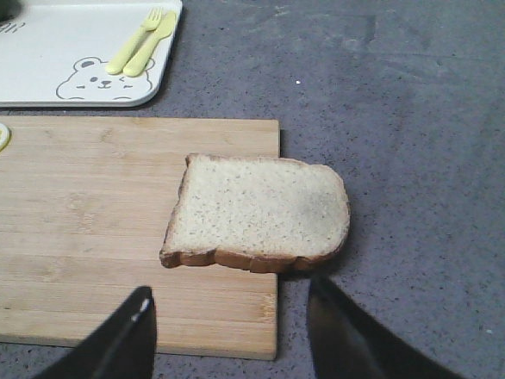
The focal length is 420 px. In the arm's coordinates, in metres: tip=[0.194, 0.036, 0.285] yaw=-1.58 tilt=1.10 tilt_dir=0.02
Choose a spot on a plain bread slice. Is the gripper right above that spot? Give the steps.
Plain bread slice: at (257, 213)
Where the gripper would land: below the picture
Gap right in the picture ≈ 0.009 m
Gap up in the picture ≈ 0.161 m
Picture right, in the arm's axes = (cos(yaw), sin(yaw)) = (cos(-1.58), sin(-1.58)) = (-0.009, -1.000)
Picture up, in the arm's axes = (-sin(yaw), cos(yaw)) = (1.000, -0.009)
Move = gap right * picture right + gap up * picture up = 0.009 * (-0.009, -1.000) + 0.161 * (1.000, -0.009) = (0.161, -0.010) m
New position = tip + move = (0.194, 0.036) + (0.161, -0.010) = (0.355, 0.026) m
Length of the move = sqrt(0.161^2 + (-0.010)^2) = 0.161 m
Lined up (within 0.02 m)? 0.161 >= 0.02, so no
